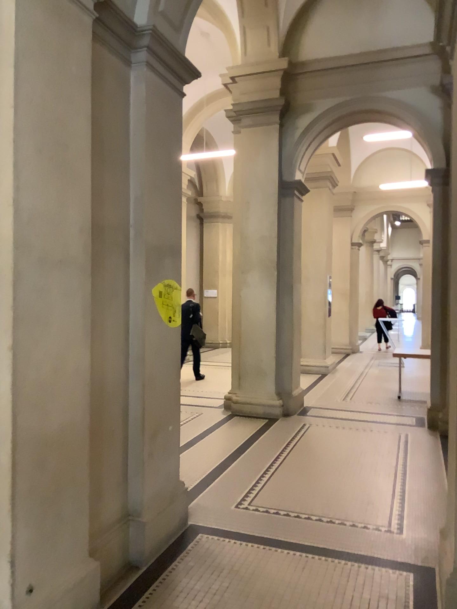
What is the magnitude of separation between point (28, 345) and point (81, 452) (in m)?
0.71

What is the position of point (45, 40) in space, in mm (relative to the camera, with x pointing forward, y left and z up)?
(2219, 802, 1132)

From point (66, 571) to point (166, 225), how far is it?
206 cm

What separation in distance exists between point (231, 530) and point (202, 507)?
438mm

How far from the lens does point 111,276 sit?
293 centimetres

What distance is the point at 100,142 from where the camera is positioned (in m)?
2.76

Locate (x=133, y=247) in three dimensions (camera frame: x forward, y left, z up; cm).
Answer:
(311, 58, 31)

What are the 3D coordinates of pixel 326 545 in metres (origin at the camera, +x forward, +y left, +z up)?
(3.29, -0.64, -1.61)

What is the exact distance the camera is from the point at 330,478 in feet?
14.5

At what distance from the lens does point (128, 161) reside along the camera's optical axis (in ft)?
10.1

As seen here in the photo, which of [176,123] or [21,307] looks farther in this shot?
[176,123]

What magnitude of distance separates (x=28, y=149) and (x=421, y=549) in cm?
328

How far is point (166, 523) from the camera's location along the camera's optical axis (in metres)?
3.33

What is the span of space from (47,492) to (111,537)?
847 millimetres

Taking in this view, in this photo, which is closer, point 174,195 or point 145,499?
point 145,499

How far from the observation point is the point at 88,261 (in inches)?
103

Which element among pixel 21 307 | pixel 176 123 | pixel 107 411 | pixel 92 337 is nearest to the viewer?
pixel 21 307

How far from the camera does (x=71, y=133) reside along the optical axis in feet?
7.89

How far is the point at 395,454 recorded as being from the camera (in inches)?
195

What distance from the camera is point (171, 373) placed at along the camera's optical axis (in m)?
3.46

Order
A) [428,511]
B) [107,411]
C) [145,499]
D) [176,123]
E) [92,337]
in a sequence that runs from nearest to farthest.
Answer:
[92,337] < [107,411] < [145,499] < [176,123] < [428,511]

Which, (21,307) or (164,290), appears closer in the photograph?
(21,307)

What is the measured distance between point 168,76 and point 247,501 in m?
3.17
